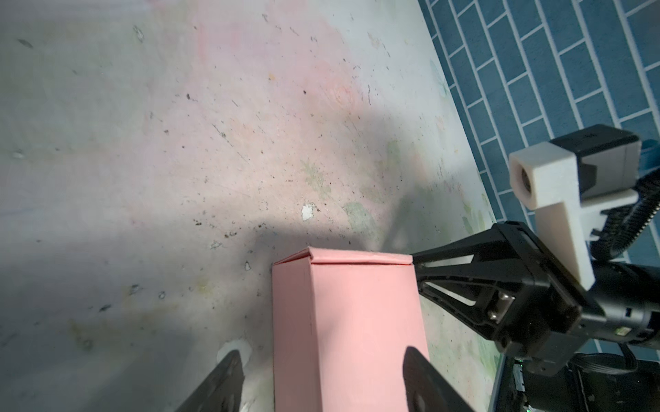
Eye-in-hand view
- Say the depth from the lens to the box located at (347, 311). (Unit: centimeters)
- 12.6 cm
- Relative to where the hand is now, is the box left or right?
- Right
